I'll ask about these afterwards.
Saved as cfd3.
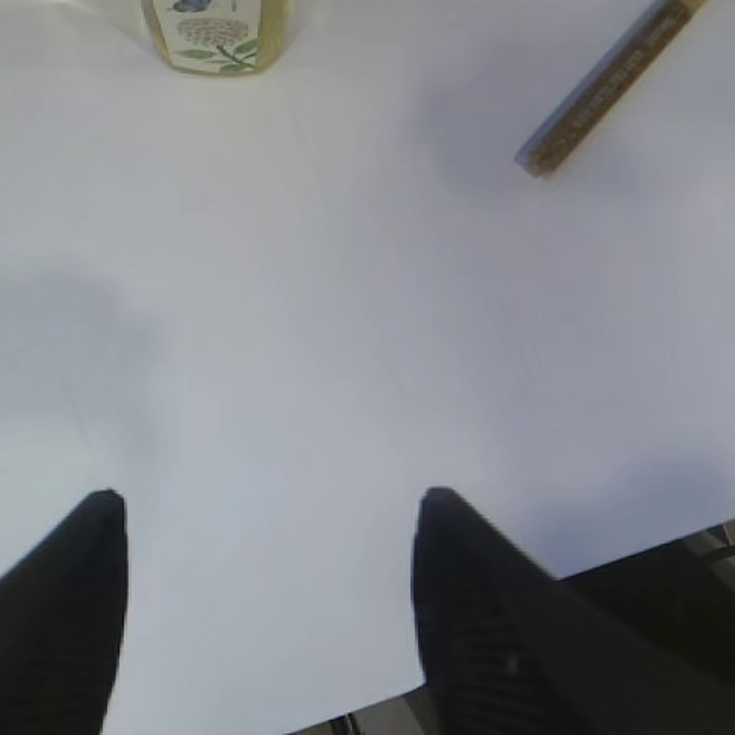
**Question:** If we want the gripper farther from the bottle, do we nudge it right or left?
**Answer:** Right

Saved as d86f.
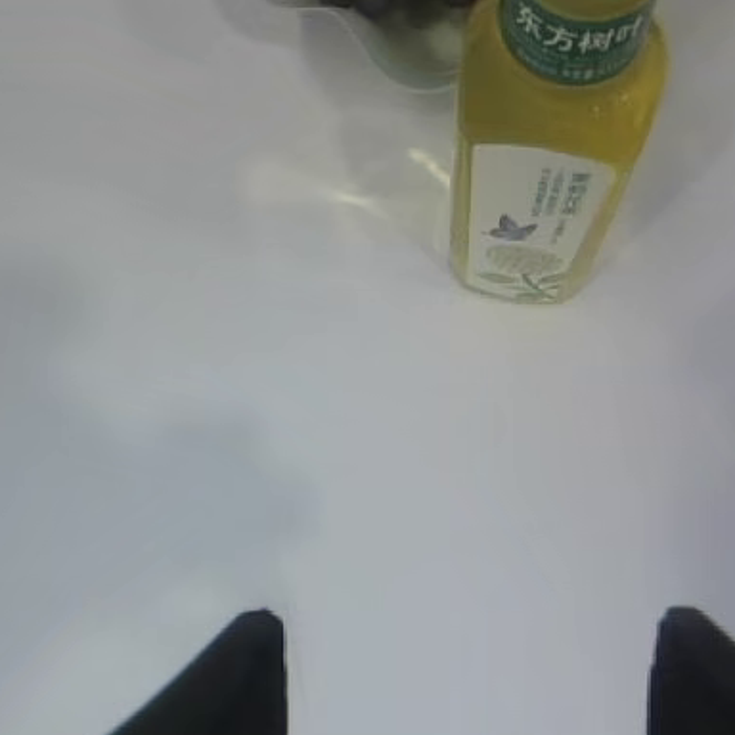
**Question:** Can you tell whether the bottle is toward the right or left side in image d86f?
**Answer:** Right

